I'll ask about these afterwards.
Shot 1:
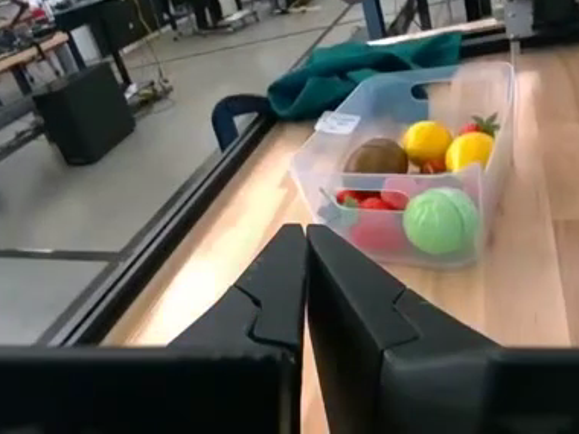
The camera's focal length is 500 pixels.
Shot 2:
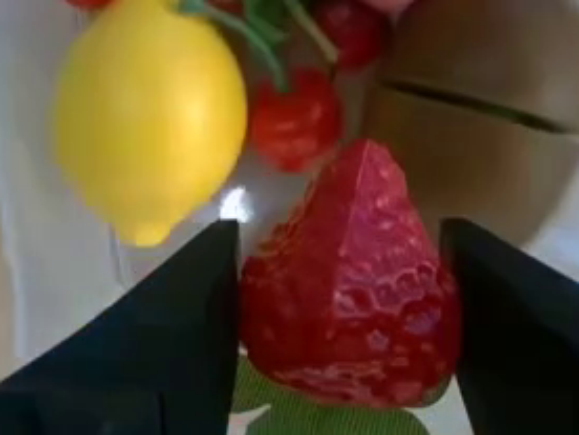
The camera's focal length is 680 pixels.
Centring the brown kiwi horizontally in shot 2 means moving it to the left.
